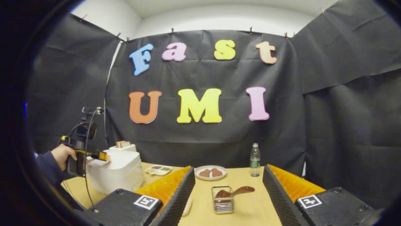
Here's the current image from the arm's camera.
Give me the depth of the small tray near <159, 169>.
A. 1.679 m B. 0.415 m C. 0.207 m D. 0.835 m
D. 0.835 m
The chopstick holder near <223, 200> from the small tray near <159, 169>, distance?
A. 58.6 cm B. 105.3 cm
A. 58.6 cm
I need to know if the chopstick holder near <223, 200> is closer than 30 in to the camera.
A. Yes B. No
A. Yes
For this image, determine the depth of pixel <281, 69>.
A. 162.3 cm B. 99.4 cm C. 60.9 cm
B. 99.4 cm
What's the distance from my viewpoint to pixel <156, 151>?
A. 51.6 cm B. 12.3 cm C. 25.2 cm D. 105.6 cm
D. 105.6 cm
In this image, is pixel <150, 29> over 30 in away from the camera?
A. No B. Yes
B. Yes
